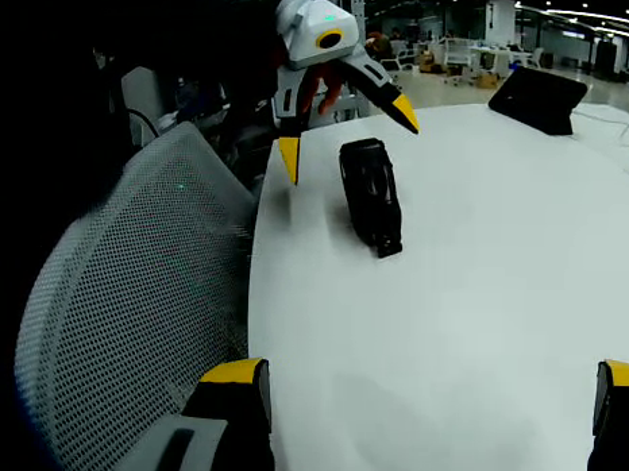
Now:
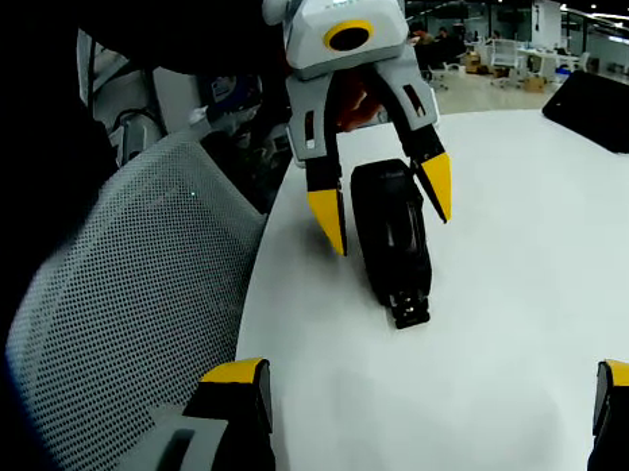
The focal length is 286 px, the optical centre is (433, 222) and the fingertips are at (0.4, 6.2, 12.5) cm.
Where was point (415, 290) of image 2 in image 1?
[390, 230]
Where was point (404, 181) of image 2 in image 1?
[379, 150]
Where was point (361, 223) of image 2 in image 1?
[351, 183]
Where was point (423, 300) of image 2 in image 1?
[397, 237]
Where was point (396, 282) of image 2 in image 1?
[376, 224]
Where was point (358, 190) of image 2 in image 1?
[344, 160]
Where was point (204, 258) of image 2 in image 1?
[203, 242]
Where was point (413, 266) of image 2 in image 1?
[389, 210]
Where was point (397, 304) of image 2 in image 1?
[378, 239]
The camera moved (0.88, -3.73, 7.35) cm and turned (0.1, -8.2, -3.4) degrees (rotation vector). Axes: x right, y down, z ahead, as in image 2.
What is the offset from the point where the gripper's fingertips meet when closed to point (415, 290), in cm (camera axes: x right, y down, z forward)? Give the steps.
In image 1: (390, 230)
Lens distortion: small
With the camera's turn undone = (390, 230) rotated by (-0.1, 8.2, 3.4) degrees = (431, 229)
Disparity in y = 229 − 290 = -61 px
Pixels from centre = 229 − 222 = 7 px
Depth = (focal length × move down − pixels from centre × move ahead) / disparity = (286 × (-3.73) − 7 × 7.35) / (-61) = (-1066.78 − 51.45) / (-61) = -1118.23 / (-61) = 18.3 cm
Right of the camera = (x − centre x) × depth / focal length = (415 − 433) × 18.3 / 286 = -1.2 cm
Down from the camera = (y − centre y) × depth / focal length = (290 − 222) × 18.3 / 286 = 4.4 cm
Offset = (right, down, depth) − fingertips = (-1.2, 4.4, 18.3) − (0.4, 6.2, 12.5) = (-1.6, -1.8, 5.8) cm
Is that point where the fingertips would close? no
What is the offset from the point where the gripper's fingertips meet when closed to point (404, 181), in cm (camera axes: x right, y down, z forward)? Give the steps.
In image 1: (379, 150)
Lens distortion: too large to triangulate
Estimated depth ≈ 18.1 cm
Right of the camera = (x − centre x) × depth / focal length = (404 − 433) × 18.1 / 286 = -1.8 cm
Down from the camera = (y − centre y) × depth / focal length = (181 − 222) × 18.1 / 286 = -2.6 cm
Offset = (right, down, depth) − fingertips = (-1.8, -2.6, 18.1) − (0.4, 6.2, 12.5) = (-2.2, -8.8, 5.6) cm
Is that point where the fingertips would close? no
